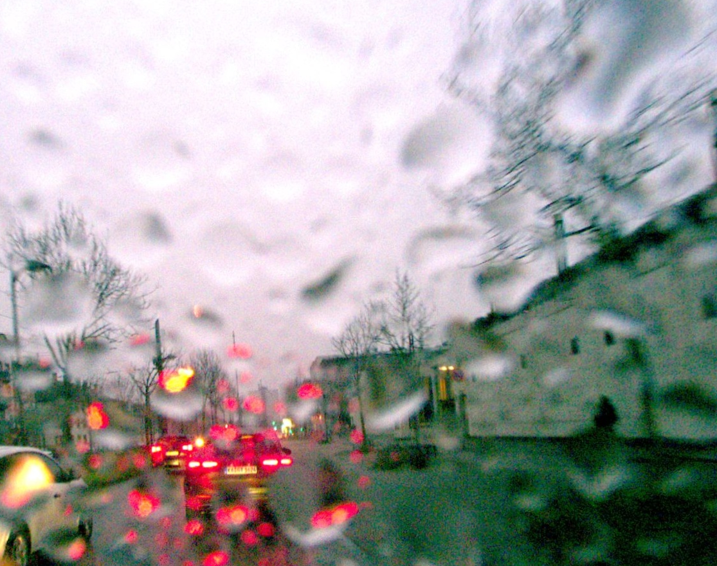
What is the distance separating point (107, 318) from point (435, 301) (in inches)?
541

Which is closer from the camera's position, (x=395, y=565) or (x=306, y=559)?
(x=395, y=565)

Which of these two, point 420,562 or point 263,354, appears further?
point 263,354

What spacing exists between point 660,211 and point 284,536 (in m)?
6.50

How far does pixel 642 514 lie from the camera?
24.3 ft

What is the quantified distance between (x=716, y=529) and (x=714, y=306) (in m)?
3.02

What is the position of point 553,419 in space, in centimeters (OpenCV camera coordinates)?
(766, 553, 2668)

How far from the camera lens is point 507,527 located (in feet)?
26.4

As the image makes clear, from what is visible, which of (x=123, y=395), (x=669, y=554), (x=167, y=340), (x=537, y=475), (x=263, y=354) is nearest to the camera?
(x=669, y=554)

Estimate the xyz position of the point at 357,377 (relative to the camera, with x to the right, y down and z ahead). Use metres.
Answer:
(-0.21, 4.94, 33.65)

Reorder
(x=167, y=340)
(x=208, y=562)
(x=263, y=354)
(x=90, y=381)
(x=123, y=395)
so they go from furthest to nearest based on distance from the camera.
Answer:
(x=123, y=395)
(x=90, y=381)
(x=167, y=340)
(x=263, y=354)
(x=208, y=562)

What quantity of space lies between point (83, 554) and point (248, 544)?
2452 mm

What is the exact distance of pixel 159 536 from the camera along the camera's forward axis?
827 centimetres

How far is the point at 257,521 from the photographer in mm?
8768

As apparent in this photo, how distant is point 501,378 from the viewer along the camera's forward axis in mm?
32607

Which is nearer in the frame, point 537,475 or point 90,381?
point 537,475

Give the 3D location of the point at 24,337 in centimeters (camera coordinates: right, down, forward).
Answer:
(-1010, 144, 1748)

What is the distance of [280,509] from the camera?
8.83 m

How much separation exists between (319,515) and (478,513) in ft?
7.78

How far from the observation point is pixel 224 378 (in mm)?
9188

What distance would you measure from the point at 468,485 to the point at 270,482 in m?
5.46

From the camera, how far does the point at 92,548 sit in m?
7.61

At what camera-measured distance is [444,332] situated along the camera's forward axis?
27863 millimetres
